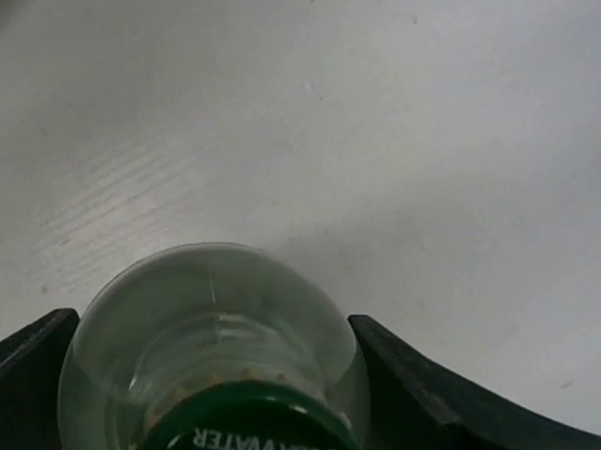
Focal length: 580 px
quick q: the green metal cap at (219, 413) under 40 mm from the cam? no
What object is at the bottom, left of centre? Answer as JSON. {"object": "bottle with a green cap"}
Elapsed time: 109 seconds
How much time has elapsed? 109 seconds
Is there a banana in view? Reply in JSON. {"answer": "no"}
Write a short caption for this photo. A clear bottle with a green cap sits between dark gripper fingers against a plain pale surface.
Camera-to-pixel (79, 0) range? roughly 215 mm
